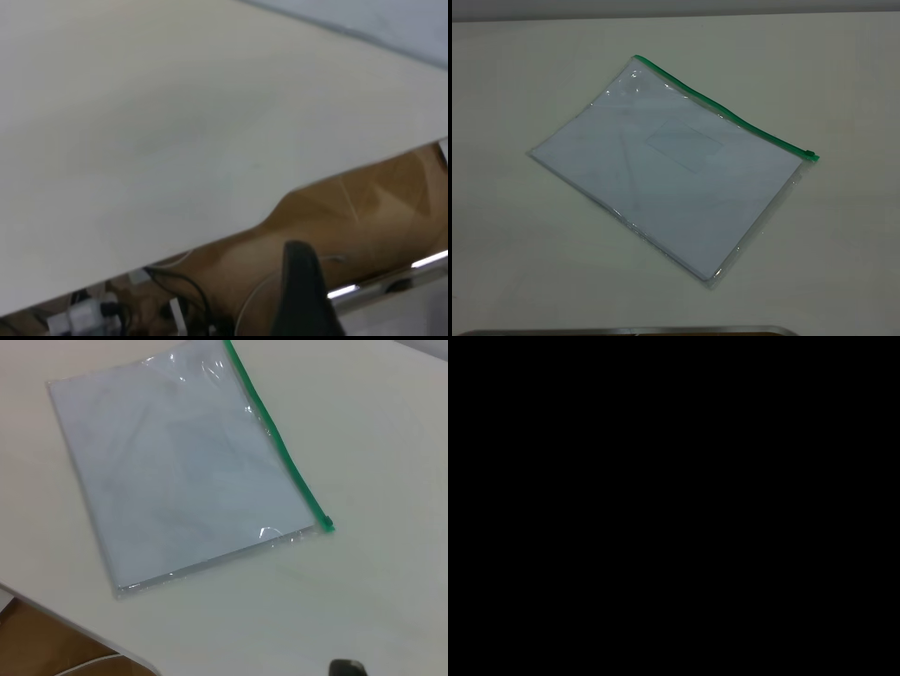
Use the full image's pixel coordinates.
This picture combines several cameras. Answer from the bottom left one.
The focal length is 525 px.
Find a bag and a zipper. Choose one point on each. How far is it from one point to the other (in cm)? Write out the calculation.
Bag: at (177, 461), depth ≈ 59.0 cm
Zipper: at (278, 443), depth ≈ 61.3 cm
Gap across the image ≈ 11.8 cm
Depth gap = 61.3 − 59.0 = 2.3 cm
Total distance = √(gap across the image² + depth gap²) = √(11.8² + 2.3²) = 12.0 cm
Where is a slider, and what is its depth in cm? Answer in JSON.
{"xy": [326, 524], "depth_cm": 56.3}
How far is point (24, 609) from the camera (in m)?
1.35
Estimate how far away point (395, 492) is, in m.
0.59
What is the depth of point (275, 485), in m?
0.58
